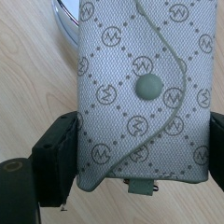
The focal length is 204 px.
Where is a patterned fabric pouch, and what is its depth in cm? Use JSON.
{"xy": [146, 93], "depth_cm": 8.1}
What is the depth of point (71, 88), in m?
0.225
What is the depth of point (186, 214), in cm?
25.6
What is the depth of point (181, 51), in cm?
8.0
